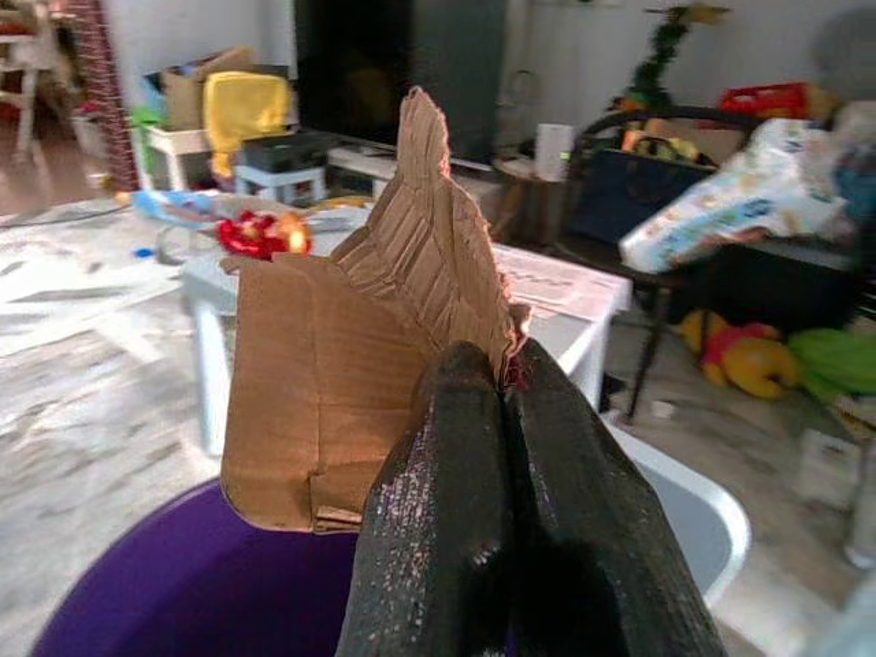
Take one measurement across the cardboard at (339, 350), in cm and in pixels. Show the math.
Real size ≈ 8.3 cm
Edges: (223, 460), (482, 217)
Apparent size = √((482 - 223)² + (460 - 217)²) = 355 px
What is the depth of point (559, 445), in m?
0.065
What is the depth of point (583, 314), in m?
0.954
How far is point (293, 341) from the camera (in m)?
0.145
